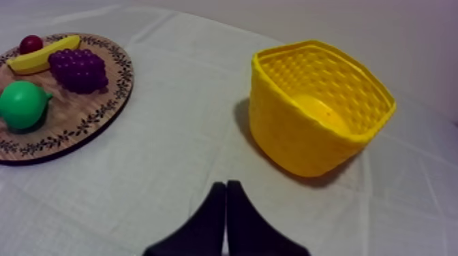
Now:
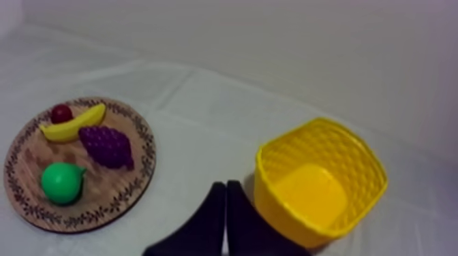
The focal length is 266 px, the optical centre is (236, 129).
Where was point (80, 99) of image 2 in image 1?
[53, 36]
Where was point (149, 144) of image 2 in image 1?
[126, 68]
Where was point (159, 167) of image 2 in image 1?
[136, 92]
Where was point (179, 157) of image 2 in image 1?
[160, 83]
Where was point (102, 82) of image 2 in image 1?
[78, 22]
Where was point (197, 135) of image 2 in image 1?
[179, 64]
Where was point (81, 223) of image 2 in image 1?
[40, 149]
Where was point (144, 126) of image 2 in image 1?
[121, 54]
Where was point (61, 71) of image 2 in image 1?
[35, 16]
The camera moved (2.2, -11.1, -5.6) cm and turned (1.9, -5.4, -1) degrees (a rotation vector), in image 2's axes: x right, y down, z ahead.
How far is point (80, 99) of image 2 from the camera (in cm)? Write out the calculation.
Match in image 1: (53, 36)
Lens distortion: too large to triangulate
Estimated depth ≈ 49.6 cm
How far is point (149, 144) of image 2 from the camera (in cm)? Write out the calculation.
Match in image 1: (126, 68)
Lens distortion: too large to triangulate
Estimated depth ≈ 45.6 cm
